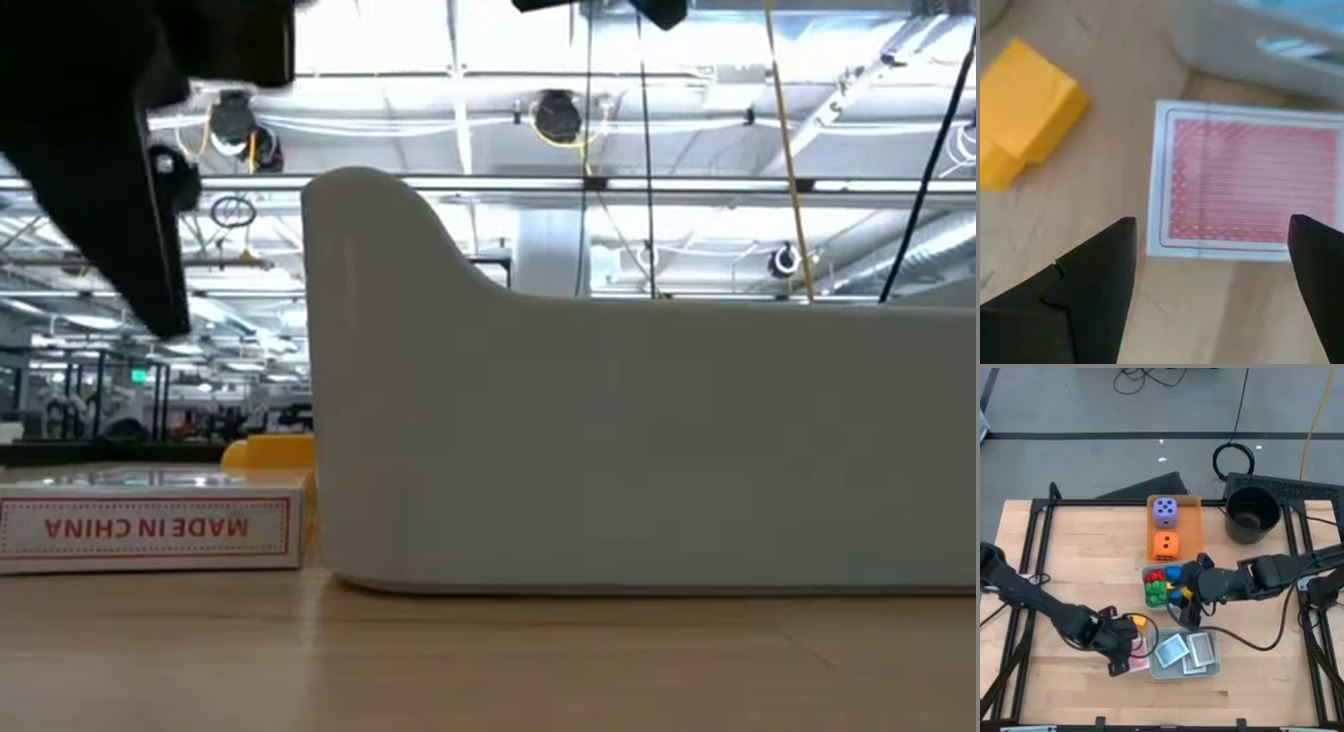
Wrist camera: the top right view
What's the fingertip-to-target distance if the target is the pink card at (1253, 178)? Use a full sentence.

The pink card at (1253, 178) lies roughly 2.2 inches from the fingertips.

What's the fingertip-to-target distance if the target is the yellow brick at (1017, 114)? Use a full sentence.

The yellow brick at (1017, 114) lies roughly 3.4 inches from the fingertips.

